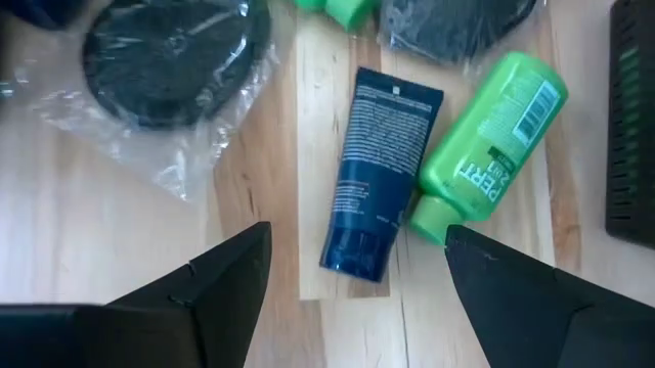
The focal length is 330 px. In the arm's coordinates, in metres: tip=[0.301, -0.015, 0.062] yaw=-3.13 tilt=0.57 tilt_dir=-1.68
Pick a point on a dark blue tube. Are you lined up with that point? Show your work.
Dark blue tube: pixel (374, 184)
Spot straight below the gripper: (349, 247)
Offset right in the picture ≈ 0.010 m
Offset up in the picture ≈ 0.027 m
Picture right, in the arm's axes = (cos(yaw), sin(yaw)) = (cos(-3.13), sin(-3.13)) = (-1.000, -0.012)
Picture up, in the arm's axes = (-sin(yaw), cos(yaw)) = (0.012, -1.000)
Move = offset right × picture right + offset up × picture up = 0.010 × (-1.000, -0.012) + 0.027 × (0.012, -1.000) = (-0.010, -0.027) m
New position = tip + move = (0.301, -0.015) + (-0.010, -0.027) = (0.291, -0.042) m
Distance to move = √((-0.010)² + (-0.027)²) = 0.029 m
Lined up (within 0.02 m)? 0.029 ≥ 0.02, so no
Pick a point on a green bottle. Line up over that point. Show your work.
Green bottle: pixel (491, 143)
Spot straight below the gripper: (349, 247)
Offset right in the picture ≈ 0.063 m
Offset up in the picture ≈ 0.045 m
Picture right, in the arm's axes = (cos(yaw), sin(yaw)) = (cos(-3.13), sin(-3.13)) = (-1.000, -0.012)
Picture up, in the arm's axes = (-sin(yaw), cos(yaw)) = (0.012, -1.000)
Move = offset right × picture right + offset up × picture up = 0.063 × (-1.000, -0.012) + 0.045 × (0.012, -1.000) = (-0.062, -0.046) m
New position = tip + move = (0.301, -0.015) + (-0.062, -0.046) = (0.239, -0.061) m
Distance to move = √((-0.062)² + (-0.046)²) = 0.077 m
Lined up already (within 0.02 m)? 0.077 ≥ 0.02, so no
